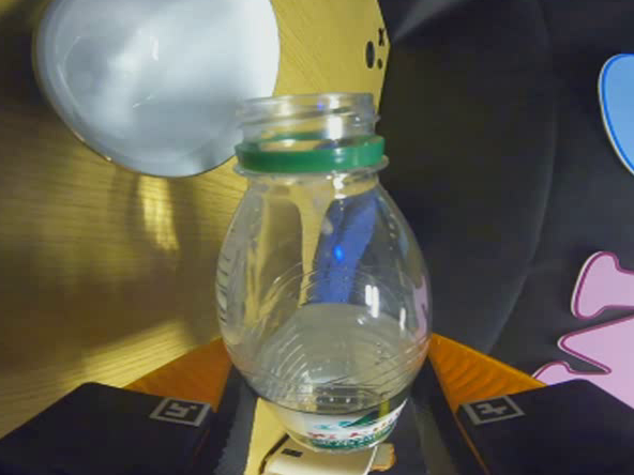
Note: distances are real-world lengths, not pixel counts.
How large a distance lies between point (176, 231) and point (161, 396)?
0.111 m

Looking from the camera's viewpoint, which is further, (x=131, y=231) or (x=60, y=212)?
(x=131, y=231)

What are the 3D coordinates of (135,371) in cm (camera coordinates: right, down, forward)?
(-10.3, 8.7, 14.3)

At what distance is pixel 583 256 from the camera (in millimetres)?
349

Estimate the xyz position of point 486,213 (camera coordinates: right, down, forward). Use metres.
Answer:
(0.255, -0.039, 0.439)

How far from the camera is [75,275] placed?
0.106 meters

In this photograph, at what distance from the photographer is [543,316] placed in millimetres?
377

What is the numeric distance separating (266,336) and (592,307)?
1.628 ft

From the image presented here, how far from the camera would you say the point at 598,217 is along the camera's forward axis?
336 millimetres

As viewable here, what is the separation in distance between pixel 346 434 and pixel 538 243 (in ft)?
1.417

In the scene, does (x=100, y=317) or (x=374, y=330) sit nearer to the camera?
(x=374, y=330)

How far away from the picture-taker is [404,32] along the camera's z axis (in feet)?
1.644

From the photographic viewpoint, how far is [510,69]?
1.325ft

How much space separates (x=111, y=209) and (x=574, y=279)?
53.1cm

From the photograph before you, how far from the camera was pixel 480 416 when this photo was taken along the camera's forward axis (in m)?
0.066

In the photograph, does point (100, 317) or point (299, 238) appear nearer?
point (299, 238)

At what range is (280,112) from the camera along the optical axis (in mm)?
74
